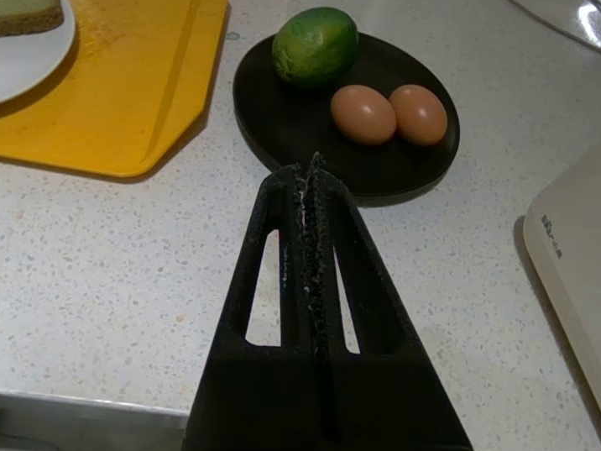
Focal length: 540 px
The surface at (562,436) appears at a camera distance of 38.1 centimetres.
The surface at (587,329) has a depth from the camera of 38.3 centimetres.
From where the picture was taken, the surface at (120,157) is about 41.5 centimetres away.
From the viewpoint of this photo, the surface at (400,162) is 46.2 centimetres away.
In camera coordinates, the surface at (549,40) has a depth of 63.1 centimetres.
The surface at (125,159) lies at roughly 41.5 centimetres from the camera.
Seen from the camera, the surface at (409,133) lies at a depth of 46.1 centimetres.
